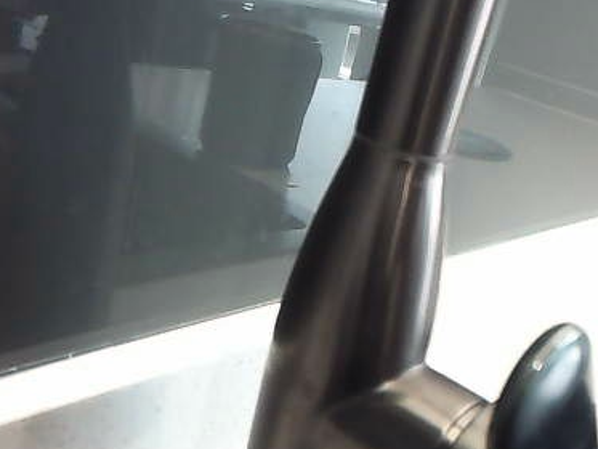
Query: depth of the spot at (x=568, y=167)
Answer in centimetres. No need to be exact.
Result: 48 centimetres
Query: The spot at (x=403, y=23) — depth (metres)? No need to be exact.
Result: 0.16 metres
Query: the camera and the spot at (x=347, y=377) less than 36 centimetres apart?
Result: yes
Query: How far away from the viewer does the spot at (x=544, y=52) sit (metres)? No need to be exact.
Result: 0.40 metres
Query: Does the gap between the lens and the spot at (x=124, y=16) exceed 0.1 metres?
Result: yes
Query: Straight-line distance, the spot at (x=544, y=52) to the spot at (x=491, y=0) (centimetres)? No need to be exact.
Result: 26 centimetres
